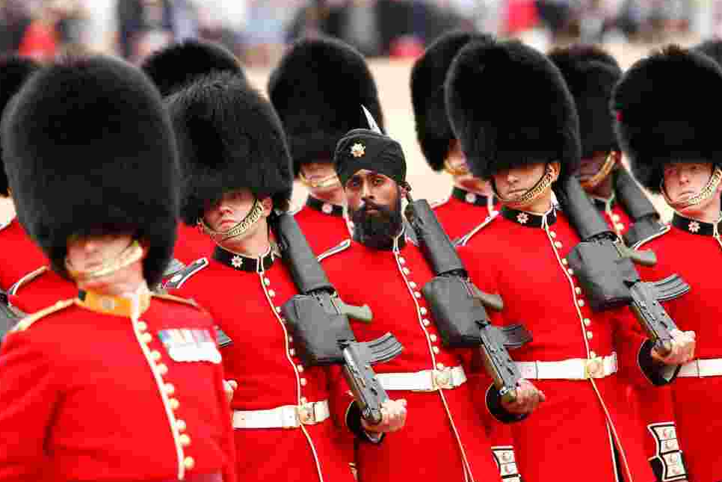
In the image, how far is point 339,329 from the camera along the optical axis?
8164mm

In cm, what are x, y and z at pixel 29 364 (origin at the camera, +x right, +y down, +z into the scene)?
(-72, 27, 634)

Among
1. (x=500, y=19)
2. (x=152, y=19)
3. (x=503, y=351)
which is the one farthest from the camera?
(x=500, y=19)

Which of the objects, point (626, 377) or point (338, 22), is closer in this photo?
point (626, 377)

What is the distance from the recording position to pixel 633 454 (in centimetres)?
922

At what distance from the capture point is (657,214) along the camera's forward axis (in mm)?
12076

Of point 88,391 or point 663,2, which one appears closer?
point 88,391

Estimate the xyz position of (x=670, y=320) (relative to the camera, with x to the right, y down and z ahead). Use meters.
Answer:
(0.97, 0.25, 9.14)

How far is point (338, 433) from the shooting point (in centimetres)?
849

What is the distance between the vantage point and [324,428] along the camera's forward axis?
8329 mm

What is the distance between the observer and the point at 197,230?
1041 cm

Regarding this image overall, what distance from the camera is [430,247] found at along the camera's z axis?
29.6ft

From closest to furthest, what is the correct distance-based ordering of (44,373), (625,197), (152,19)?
(44,373)
(625,197)
(152,19)

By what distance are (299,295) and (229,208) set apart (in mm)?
352

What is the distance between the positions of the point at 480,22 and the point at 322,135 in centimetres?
1939

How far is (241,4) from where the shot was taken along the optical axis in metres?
29.0

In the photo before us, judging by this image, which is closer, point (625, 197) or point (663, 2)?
point (625, 197)

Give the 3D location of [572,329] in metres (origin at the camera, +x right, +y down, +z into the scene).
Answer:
(0.67, 0.28, 9.20)

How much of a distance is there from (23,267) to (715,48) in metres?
4.29

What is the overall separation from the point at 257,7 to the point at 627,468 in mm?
20217

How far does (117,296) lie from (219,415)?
1.58 ft

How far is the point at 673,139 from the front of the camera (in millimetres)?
10373

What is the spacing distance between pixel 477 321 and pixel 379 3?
2041 cm
